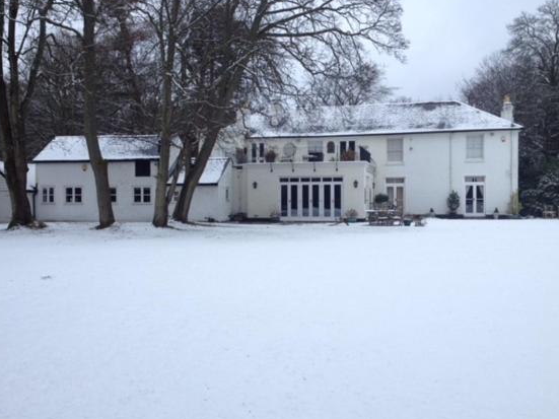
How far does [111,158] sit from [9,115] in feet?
28.3

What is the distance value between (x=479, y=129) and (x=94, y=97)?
2370 cm

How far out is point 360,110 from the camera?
38.7 meters

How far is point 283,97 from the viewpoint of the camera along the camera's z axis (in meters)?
22.1

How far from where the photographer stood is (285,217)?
1351 inches

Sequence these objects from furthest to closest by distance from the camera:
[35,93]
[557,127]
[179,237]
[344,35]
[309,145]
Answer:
1. [557,127]
2. [309,145]
3. [35,93]
4. [344,35]
5. [179,237]

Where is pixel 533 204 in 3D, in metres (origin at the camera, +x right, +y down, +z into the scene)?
(16.41, -0.34, 37.38)

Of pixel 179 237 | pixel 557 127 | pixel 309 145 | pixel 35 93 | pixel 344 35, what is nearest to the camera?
pixel 179 237

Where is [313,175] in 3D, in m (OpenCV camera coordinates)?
(2.03, -2.04, 33.77)

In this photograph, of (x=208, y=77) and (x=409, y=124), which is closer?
(x=208, y=77)

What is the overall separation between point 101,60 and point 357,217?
52.6 ft

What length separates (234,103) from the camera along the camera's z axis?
76.9 ft

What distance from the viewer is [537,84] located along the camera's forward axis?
44.2 metres

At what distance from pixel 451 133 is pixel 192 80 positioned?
19888mm

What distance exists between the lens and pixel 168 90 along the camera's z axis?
68.7ft

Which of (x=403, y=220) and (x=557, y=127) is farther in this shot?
(x=557, y=127)

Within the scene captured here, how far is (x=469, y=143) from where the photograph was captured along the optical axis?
1416 inches

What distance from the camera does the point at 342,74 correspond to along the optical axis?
22519mm

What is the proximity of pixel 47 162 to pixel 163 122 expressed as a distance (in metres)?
15.2

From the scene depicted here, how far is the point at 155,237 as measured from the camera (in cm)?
1925

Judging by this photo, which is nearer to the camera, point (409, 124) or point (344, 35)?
point (344, 35)

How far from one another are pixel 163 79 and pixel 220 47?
8.14ft

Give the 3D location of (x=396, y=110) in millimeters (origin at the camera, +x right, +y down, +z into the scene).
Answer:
(7802, -6658, 38305)
